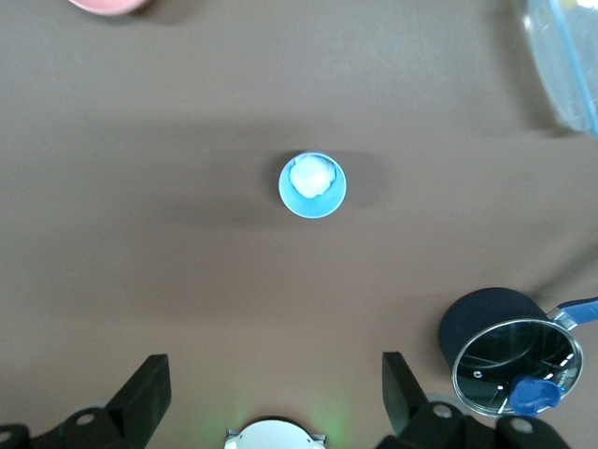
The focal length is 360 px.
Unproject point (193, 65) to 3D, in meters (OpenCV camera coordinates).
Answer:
(-0.134, -0.200, 0.447)

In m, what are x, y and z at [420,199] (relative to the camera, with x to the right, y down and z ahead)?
(0.165, -0.036, 0.497)

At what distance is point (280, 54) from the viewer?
438mm

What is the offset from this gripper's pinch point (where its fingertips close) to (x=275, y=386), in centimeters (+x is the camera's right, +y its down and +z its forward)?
(-3.5, 22.4, 47.3)

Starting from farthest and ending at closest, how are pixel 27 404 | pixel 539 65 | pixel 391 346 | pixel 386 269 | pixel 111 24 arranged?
1. pixel 27 404
2. pixel 391 346
3. pixel 386 269
4. pixel 111 24
5. pixel 539 65

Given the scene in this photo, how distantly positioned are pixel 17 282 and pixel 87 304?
0.116 metres

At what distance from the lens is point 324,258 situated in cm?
53.8

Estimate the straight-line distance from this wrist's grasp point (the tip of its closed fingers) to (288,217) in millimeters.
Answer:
361

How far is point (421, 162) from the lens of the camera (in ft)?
1.570

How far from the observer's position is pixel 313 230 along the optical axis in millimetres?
523

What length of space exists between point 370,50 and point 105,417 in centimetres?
44.5

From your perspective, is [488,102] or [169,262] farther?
[169,262]

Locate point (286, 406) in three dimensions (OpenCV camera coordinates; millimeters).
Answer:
(-27, 327, 653)

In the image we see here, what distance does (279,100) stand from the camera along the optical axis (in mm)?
459

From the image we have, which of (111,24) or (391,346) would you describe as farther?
(391,346)

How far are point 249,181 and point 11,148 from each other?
335 mm

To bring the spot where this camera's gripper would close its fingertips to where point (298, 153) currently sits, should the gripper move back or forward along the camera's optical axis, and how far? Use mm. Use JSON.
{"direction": "forward", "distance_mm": 319}

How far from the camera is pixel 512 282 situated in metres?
0.537

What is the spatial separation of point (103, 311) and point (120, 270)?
8.8 centimetres

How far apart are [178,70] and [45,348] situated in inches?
21.16

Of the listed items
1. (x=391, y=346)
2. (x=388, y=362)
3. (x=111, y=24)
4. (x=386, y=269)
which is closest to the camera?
(x=388, y=362)

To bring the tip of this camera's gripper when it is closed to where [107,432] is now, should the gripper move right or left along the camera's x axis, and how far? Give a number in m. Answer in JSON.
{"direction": "left", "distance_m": 0.041}

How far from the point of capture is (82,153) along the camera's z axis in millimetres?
497

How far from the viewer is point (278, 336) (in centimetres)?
59.5

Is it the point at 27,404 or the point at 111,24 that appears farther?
the point at 27,404

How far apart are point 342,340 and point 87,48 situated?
54.7 cm

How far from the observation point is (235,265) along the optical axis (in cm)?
55.0
